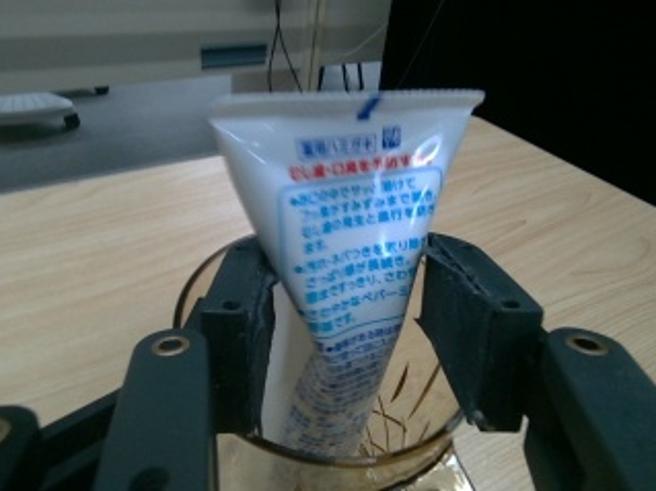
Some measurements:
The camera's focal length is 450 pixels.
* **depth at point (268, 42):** 4.5 ft.
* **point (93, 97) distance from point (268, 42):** 3.4 ft.
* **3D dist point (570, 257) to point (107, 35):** 4.1 ft.
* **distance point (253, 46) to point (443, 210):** 4.0 ft.
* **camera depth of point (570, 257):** 1.1 ft.
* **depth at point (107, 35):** 3.8 ft.
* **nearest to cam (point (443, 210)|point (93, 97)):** Point (443, 210).
